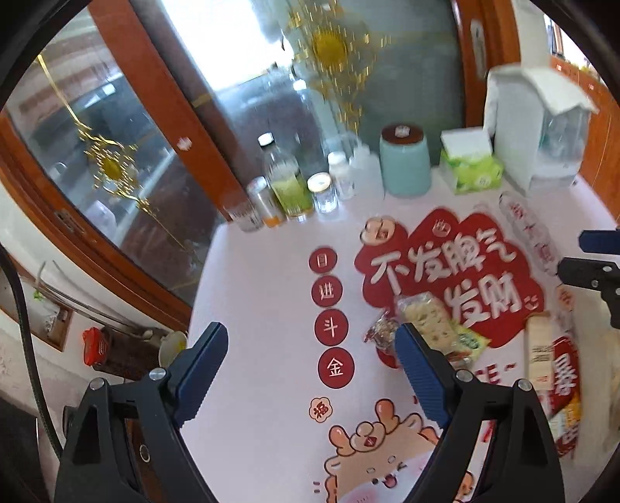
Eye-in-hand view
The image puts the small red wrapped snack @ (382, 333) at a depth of 30 cm.
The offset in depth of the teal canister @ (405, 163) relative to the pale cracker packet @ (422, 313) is 11 cm.
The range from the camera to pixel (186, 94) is 35 cm.
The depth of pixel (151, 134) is 43 cm.
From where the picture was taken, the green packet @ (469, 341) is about 26 cm away.
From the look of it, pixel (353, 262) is 42 cm from the camera.
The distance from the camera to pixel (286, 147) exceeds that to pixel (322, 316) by 10 cm.
